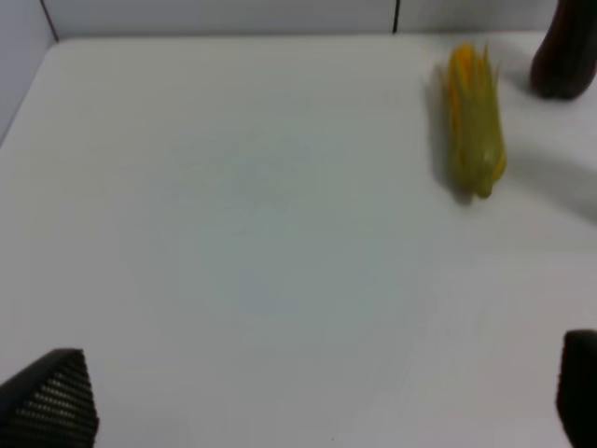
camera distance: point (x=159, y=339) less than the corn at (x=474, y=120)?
Yep
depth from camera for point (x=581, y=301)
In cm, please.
43.1 cm
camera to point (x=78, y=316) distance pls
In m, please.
0.428 m
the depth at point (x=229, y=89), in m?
0.619 m
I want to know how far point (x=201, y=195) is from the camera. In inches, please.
20.1 in
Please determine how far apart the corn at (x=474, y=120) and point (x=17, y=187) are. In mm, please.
420 mm
